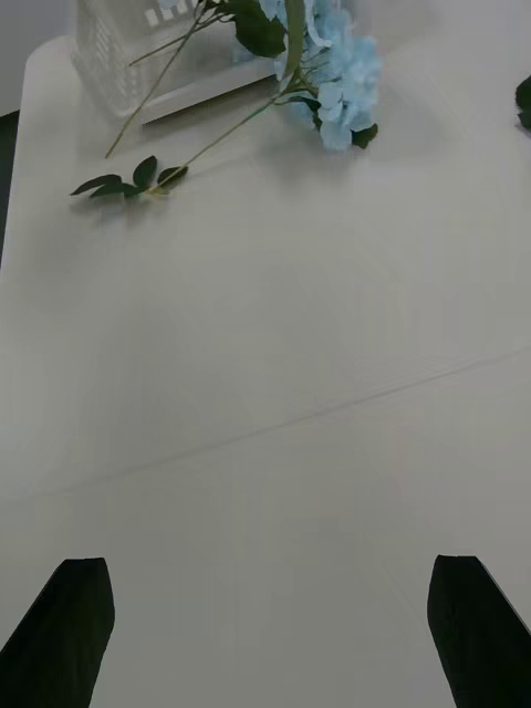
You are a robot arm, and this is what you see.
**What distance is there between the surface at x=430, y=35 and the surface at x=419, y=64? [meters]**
Approximately 0.058 m.

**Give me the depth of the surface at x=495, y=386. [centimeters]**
Approximately 32.8 cm.

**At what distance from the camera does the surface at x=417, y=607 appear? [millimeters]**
Approximately 278 mm.

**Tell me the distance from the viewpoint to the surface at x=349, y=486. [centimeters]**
Approximately 32.2 cm.

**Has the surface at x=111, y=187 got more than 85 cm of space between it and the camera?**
No.

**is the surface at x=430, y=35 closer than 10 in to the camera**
No.

